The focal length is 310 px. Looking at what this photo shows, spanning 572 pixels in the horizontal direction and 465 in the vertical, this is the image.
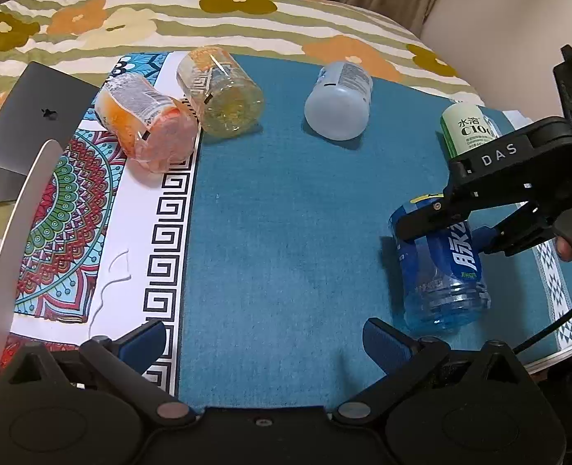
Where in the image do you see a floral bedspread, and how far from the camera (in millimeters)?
[188, 19], 726 millimeters

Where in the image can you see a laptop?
[36, 126]

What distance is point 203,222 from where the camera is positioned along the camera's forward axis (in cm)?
22.2

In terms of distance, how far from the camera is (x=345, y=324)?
0.669 feet

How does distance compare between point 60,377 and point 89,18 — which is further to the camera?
point 89,18

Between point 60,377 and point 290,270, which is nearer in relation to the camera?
point 60,377

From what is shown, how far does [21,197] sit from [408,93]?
46.1cm

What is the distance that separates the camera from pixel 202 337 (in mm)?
181

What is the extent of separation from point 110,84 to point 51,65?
711 mm

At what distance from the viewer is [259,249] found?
22.0cm

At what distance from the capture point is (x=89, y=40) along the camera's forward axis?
637 millimetres

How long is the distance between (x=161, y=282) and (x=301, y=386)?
115mm

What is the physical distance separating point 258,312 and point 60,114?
1.742ft

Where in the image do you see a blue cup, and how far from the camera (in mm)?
[441,271], 174 mm

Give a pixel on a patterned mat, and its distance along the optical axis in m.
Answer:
(64, 230), 0.189 m

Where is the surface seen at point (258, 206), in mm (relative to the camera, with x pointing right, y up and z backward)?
(-21, 20, -238)

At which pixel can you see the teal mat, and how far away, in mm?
[279,221], 235 mm

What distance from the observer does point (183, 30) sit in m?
0.693

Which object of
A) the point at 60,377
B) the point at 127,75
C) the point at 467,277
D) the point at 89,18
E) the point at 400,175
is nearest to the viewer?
the point at 60,377

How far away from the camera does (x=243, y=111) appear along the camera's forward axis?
25.5 centimetres

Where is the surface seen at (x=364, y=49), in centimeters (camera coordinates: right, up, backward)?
(25.0, 56.2, -80.5)

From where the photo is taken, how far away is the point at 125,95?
0.200 m
